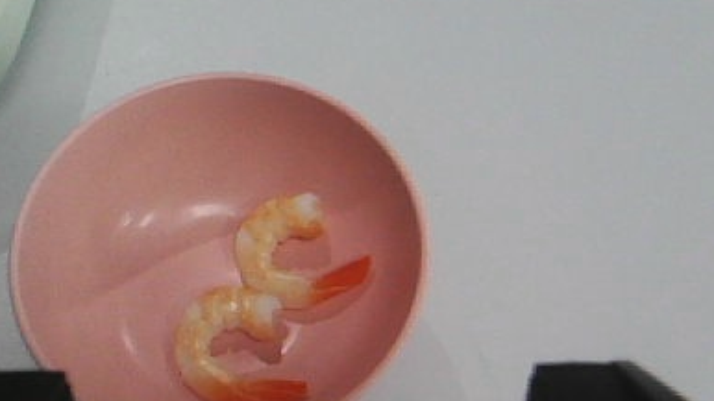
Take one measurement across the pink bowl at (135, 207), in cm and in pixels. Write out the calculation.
True span ≈ 13.3 cm
Opposite edges: (12, 262), (424, 262)
Span in pixels = 424 − 12 = 412 px
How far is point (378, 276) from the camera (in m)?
0.32
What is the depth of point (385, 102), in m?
0.39
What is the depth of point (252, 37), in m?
0.41
